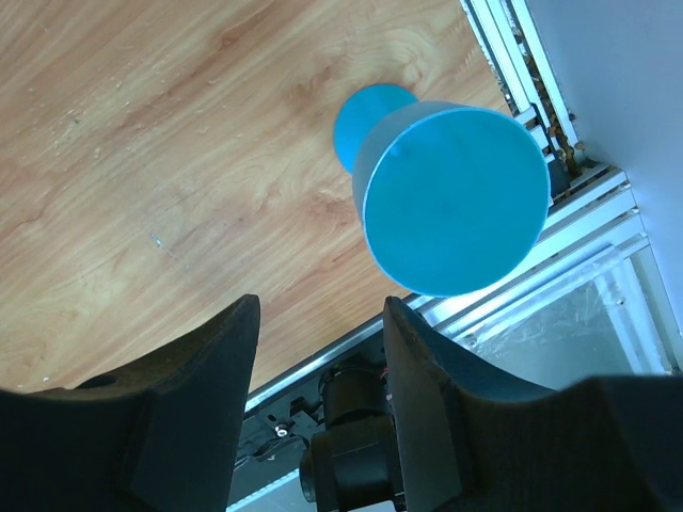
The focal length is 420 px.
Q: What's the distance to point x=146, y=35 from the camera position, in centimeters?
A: 27.7
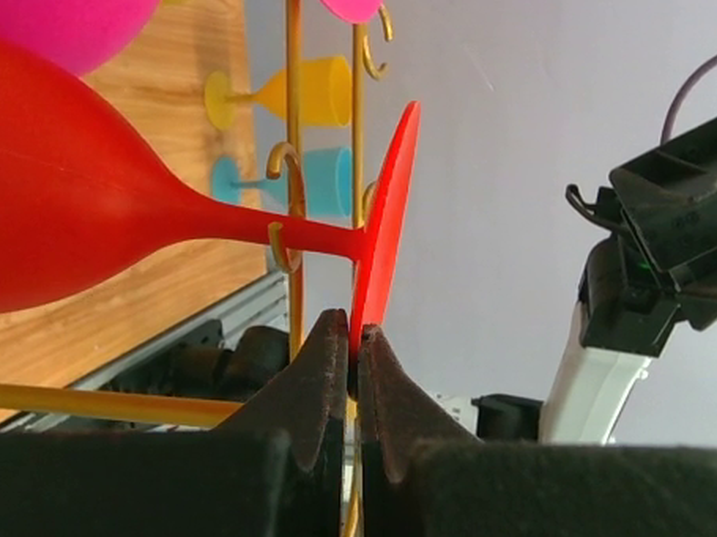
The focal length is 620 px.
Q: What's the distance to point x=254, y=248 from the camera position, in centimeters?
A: 88.1
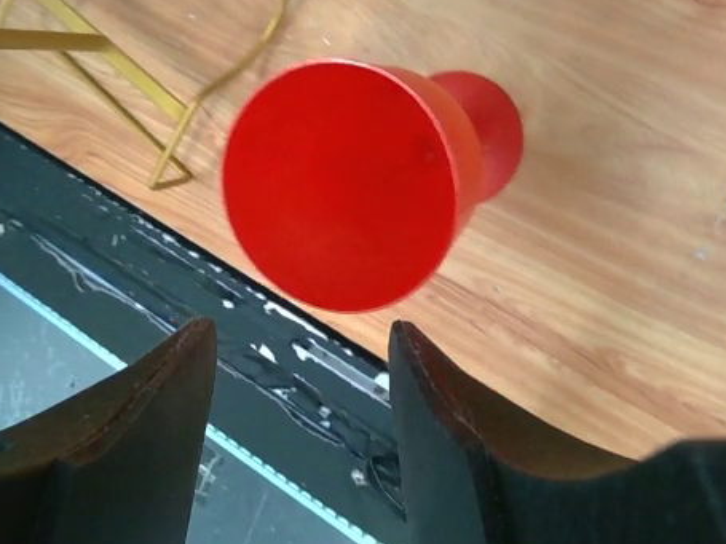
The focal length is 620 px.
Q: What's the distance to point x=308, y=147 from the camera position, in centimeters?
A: 23.3
